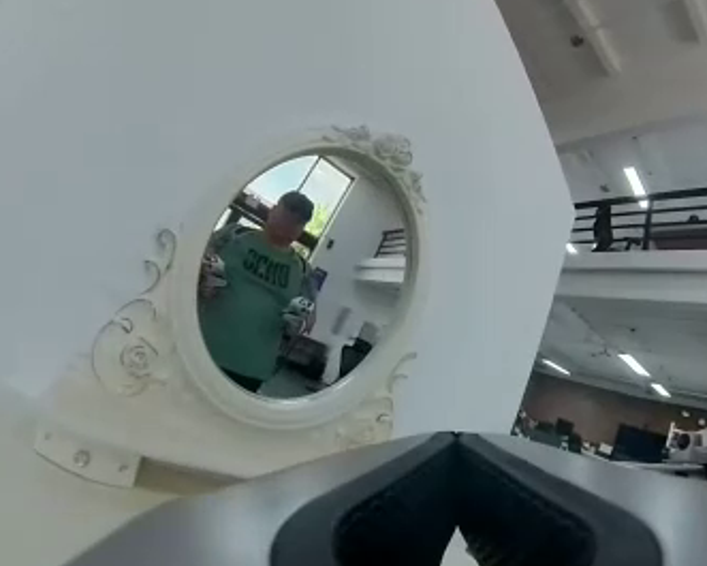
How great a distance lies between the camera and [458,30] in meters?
0.860

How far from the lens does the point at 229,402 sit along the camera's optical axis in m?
0.631

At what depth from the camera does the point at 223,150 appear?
2.038 ft

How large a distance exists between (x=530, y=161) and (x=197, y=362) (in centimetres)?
120.7

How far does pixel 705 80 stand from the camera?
217.2cm

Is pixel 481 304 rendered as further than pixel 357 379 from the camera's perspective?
Yes

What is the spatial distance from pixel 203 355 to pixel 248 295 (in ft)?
0.489

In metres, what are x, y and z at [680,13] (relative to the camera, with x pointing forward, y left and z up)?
(2.094, -4.142, 3.928)

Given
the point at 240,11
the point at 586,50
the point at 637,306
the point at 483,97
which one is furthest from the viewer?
the point at 586,50

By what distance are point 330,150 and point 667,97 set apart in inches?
206.47

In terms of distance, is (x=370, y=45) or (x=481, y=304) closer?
(x=370, y=45)

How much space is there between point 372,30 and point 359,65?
0.127 m

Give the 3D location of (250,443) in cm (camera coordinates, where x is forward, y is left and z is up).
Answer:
(65.3, 22.3, -32.3)

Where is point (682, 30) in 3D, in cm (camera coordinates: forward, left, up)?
(224.4, -432.9, 378.7)

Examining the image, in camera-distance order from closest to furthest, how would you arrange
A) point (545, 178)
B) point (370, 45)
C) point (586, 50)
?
point (370, 45) → point (545, 178) → point (586, 50)

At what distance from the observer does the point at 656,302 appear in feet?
6.470

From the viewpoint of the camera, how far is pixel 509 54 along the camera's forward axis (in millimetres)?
987

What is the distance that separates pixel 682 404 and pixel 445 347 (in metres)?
6.214

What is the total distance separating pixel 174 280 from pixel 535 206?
1.143 meters

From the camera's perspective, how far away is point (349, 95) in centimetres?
71.5

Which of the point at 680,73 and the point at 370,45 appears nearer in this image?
the point at 370,45

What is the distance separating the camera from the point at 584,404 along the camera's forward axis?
4691 mm

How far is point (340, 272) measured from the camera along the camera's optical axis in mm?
785
